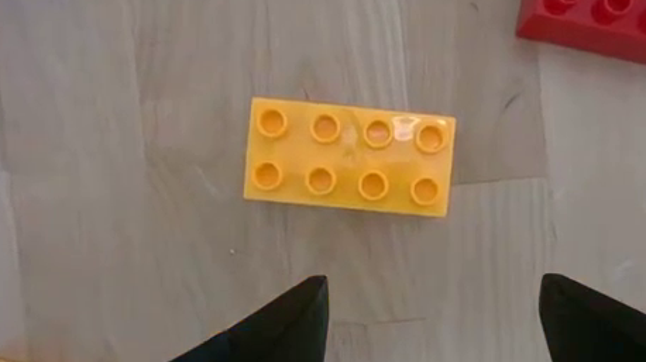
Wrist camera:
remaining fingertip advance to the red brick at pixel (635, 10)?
Approximately 6.1cm.
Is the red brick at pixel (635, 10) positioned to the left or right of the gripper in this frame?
From what I can see, right.
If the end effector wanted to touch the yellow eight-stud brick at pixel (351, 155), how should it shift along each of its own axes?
Shift 2.1cm to the left, 2.4cm up and 3.9cm forward.
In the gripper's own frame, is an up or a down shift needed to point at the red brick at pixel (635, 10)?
In the end effector's frame, the vertical direction toward the red brick at pixel (635, 10) is up.
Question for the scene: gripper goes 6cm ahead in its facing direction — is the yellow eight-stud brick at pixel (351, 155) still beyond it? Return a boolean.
false
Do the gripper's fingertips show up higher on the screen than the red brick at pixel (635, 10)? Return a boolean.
False.
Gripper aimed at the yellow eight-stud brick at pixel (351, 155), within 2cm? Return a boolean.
false
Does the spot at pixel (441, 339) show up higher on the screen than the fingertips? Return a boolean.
False.
